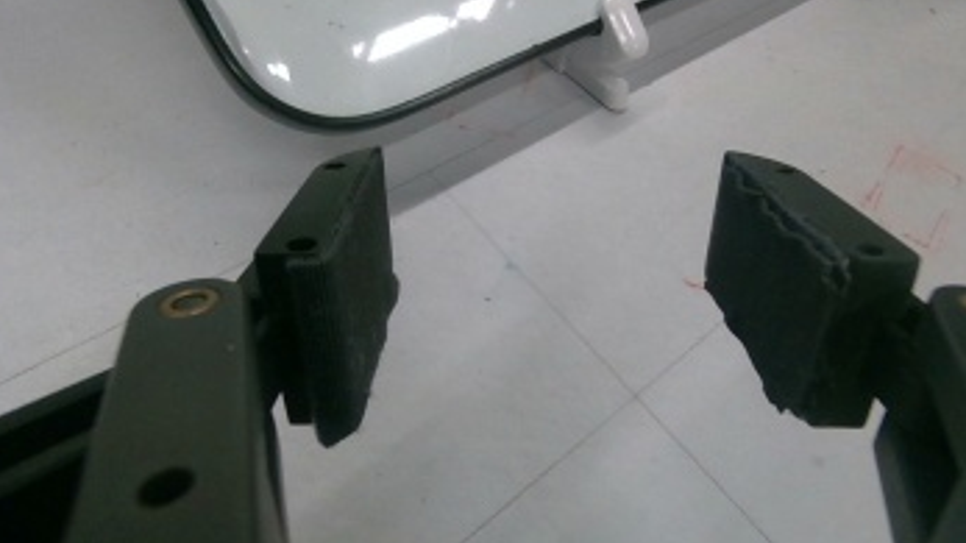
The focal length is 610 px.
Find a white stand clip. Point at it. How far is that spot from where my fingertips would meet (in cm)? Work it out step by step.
Where the fingertips would meet: pixel (541, 227), depth ≈ 10.8 cm
White stand clip: pixel (594, 59), depth ≈ 20.8 cm
Forward = object depth - fingertip depth = 20.8 - 10.8 = 10.0 cm
Right of the fingertips ≈ 2.2 cm
Down from the fingertips ≈ -6.2 cm
Distance = sqrt(forward^2 + right^2 + down^2) = sqrt(10.0^2 + 2.2^2 + (-6.2)^2) = 12.0 cm
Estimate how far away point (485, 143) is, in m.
0.202
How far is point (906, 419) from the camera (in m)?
0.075
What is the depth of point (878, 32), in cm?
27.1
